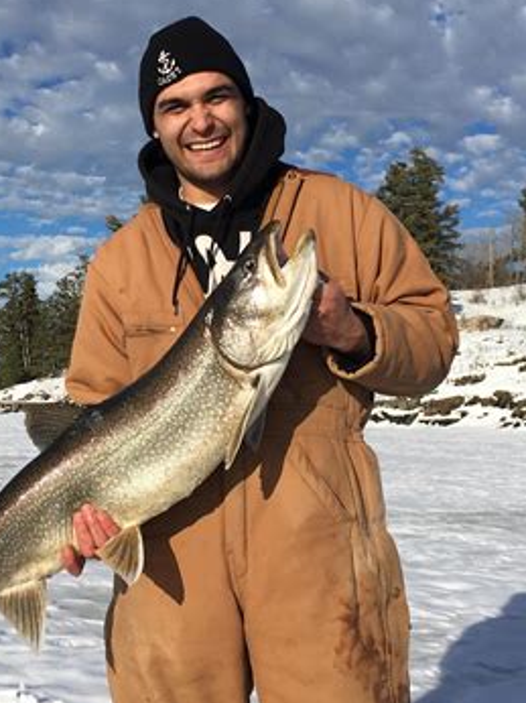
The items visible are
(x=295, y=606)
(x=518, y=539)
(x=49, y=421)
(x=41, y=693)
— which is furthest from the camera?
(x=518, y=539)

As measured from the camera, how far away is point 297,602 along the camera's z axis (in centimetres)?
252

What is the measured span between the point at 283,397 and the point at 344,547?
453 millimetres

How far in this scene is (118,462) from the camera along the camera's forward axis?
8.85ft

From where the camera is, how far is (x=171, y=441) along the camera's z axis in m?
2.61

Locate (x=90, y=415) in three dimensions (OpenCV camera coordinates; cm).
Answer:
(-54, 20, 278)

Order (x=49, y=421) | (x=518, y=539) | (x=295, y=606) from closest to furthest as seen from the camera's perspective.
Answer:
(x=295, y=606) < (x=49, y=421) < (x=518, y=539)

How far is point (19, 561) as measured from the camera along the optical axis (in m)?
2.86

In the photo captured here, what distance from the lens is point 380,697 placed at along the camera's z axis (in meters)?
2.55

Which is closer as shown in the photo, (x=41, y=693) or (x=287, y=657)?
(x=287, y=657)

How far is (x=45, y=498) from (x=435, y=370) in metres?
1.26

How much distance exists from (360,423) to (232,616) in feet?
2.22

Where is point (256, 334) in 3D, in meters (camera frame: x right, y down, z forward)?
(-0.02, -0.05, 2.44)

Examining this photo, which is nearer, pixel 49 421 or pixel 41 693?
pixel 49 421

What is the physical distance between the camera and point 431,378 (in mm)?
2756

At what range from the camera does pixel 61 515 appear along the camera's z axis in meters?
2.81

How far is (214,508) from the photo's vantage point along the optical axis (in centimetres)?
269

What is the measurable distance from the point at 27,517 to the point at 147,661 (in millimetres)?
572

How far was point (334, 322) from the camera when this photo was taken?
2463mm

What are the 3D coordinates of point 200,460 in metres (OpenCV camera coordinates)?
(-0.18, 0.31, 2.58)

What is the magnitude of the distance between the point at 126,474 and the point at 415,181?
52.7 meters

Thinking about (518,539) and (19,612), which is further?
(518,539)

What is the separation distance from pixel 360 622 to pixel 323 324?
82 centimetres
